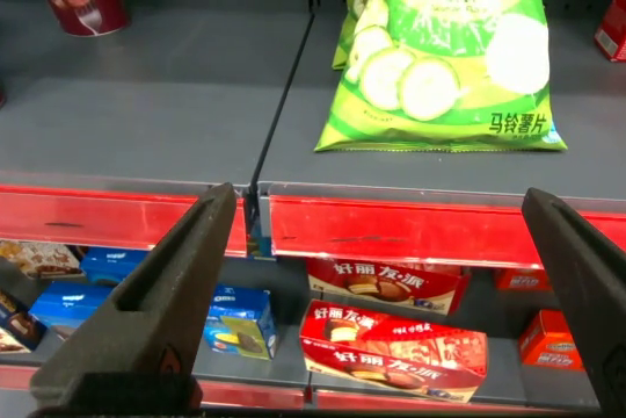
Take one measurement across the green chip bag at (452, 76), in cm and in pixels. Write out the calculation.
True size ≈ 13.3 cm
Edge pixels: (342, 76), (548, 76)
Apparent size = 548 - 342 = 206 px
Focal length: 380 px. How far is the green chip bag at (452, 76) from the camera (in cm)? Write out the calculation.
Depth = focal length * true size / apparent size = 380 * 13.3 / 206 = 24.5 cm
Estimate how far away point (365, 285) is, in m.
0.622
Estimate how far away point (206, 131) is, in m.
0.295
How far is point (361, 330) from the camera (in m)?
0.507
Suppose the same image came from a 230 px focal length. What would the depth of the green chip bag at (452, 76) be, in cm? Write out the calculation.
Depth = focal length * true size / apparent size = 230 * 13.3 / 206 = 14.8 cm
